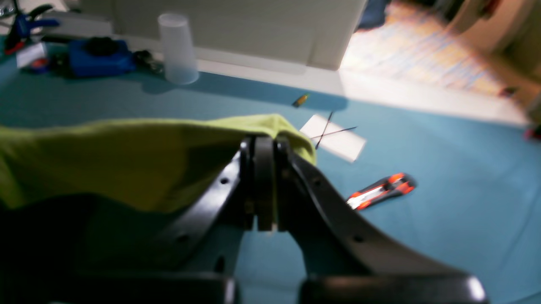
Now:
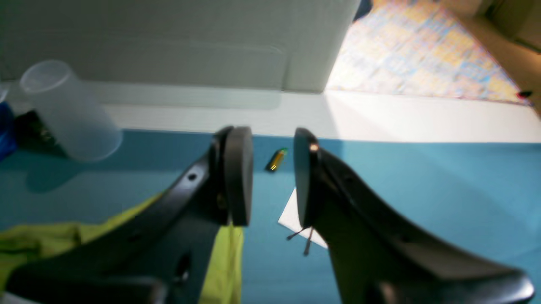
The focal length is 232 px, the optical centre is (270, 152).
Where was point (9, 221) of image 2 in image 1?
[134, 105]
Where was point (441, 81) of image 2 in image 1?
[433, 75]
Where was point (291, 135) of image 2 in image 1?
[311, 90]
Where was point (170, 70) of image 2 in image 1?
[233, 37]
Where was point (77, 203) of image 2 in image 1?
[173, 103]
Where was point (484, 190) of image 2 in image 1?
[452, 141]
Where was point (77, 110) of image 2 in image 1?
[184, 45]
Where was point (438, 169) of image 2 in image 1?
[419, 124]
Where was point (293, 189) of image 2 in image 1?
[310, 117]
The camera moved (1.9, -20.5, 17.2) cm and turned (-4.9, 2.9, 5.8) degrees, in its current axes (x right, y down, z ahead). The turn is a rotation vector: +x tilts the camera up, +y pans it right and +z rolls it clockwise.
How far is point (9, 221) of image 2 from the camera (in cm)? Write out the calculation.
Match in image 1: (134, 105)
Lens distortion: too large to triangulate
Estimated depth: about 30.2 cm
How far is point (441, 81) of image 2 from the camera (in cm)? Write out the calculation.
Match in image 1: (433, 75)
Lens distortion: small
Corrected for the turn = (433, 75) rotated by (4.9, -2.9, -5.8) degrees = (412, 40)
Shift in y = 40 - 81 = -41 px
Pixels from centre = 40 - 152 = -112 px
Depth = (focal length * move down - pixels from centre * move ahead) / shift = (232 * (-20.5) - (-112) * 17.2) / (-41) = (-4756 - (-1926.4)) / (-41) = -2829.6 / (-41) = 69.0 cm
